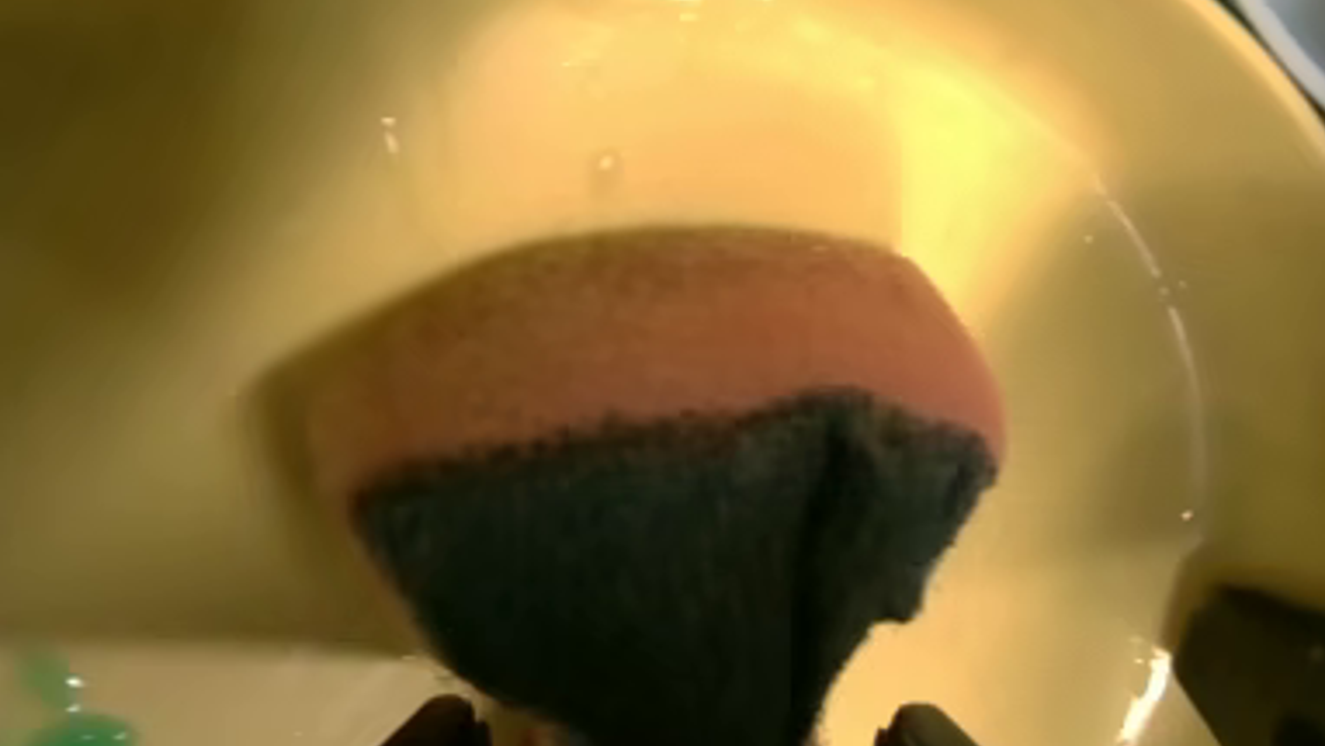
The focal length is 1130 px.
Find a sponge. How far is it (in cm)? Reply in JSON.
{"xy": [653, 435], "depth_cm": 6.9}
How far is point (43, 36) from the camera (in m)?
0.071
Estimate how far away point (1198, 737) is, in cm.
14.2
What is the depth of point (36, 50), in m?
0.072
